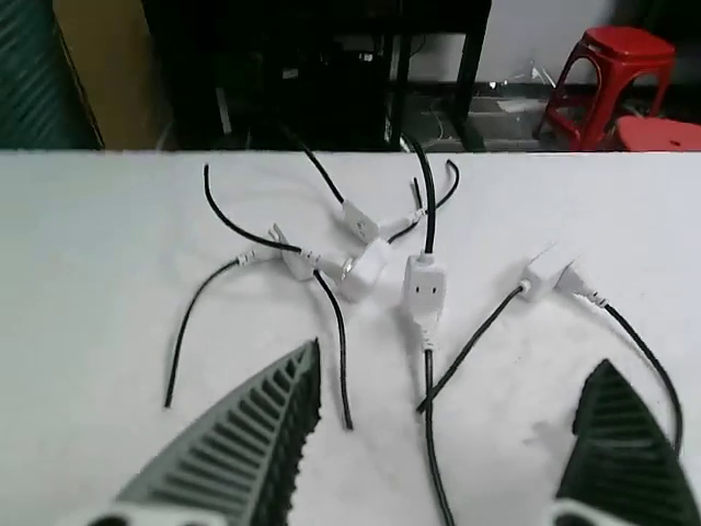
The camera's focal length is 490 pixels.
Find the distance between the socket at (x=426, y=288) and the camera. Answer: About 33.4cm.
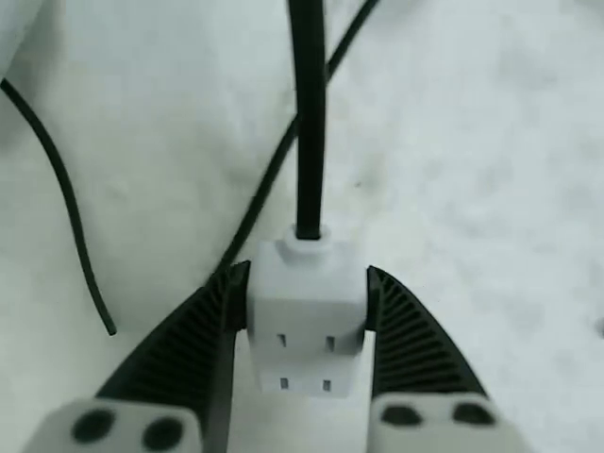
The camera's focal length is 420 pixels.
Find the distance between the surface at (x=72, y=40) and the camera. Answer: About 15.8cm.
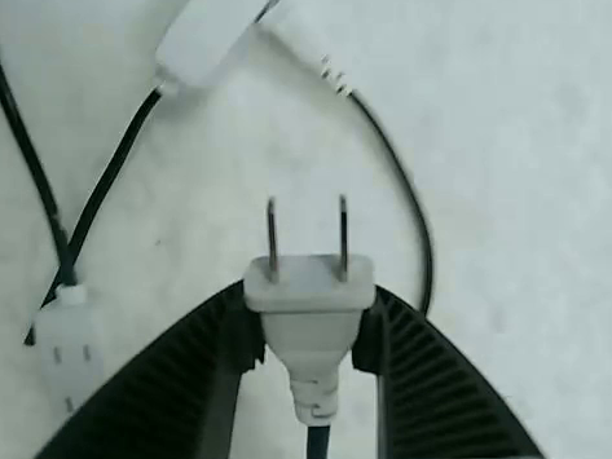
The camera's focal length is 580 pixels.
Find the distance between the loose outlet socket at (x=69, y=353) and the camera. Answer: About 26.6cm.
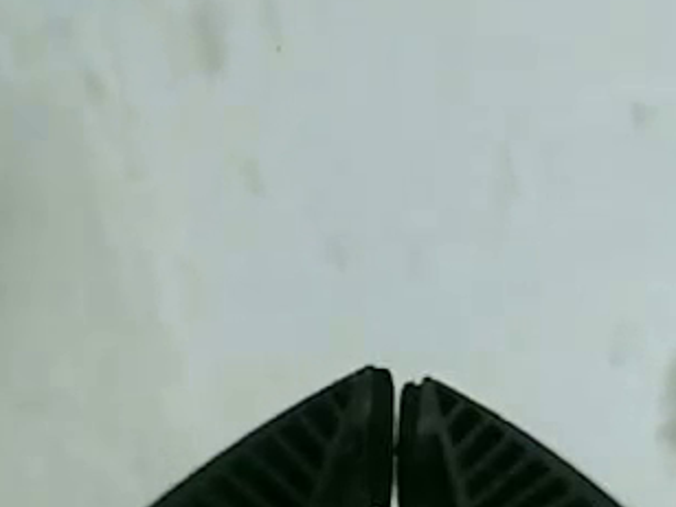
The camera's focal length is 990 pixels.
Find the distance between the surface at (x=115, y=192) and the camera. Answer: About 24.3cm.
